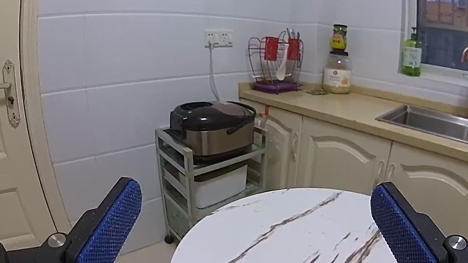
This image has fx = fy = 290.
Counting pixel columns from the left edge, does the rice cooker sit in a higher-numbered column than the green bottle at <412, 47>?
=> no
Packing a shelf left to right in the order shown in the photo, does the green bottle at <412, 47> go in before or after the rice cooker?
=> after
